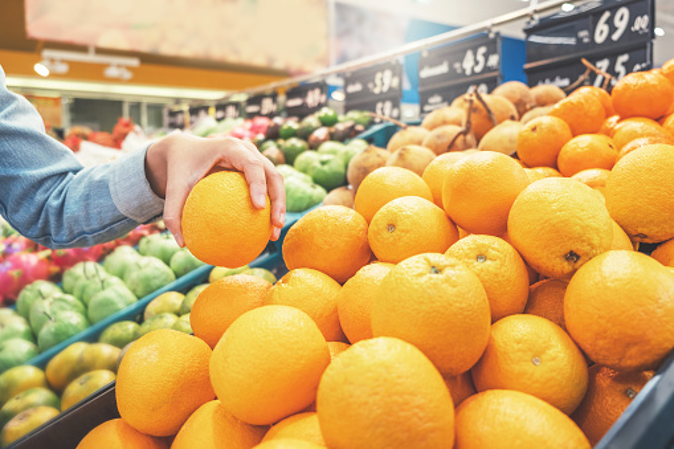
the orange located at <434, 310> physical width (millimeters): 79
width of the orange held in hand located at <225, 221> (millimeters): 75
